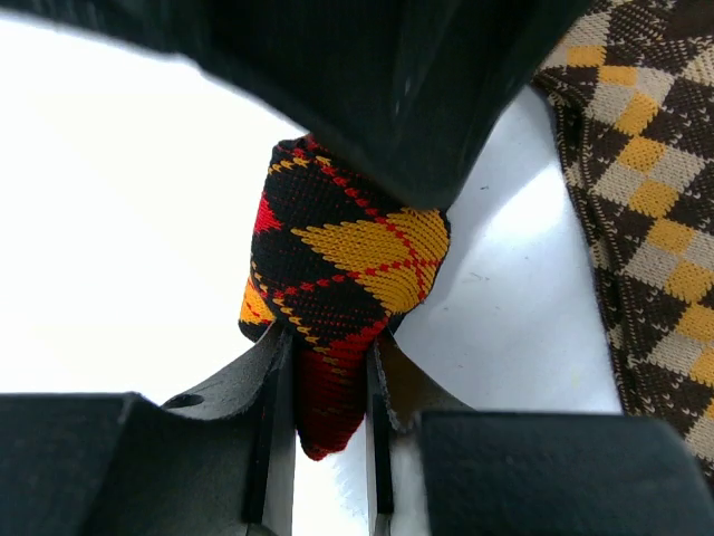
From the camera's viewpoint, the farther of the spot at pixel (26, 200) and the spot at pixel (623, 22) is the spot at pixel (26, 200).
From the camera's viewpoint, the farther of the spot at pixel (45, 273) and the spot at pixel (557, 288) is the spot at pixel (45, 273).
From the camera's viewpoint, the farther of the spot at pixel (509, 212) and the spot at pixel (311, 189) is the spot at pixel (509, 212).
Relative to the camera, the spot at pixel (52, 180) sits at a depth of 7.7 inches.
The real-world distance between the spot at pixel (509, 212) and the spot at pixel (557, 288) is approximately 1.3 inches.
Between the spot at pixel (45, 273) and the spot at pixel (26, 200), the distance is 1.4 inches.
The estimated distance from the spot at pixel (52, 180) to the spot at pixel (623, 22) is 9.5 inches.
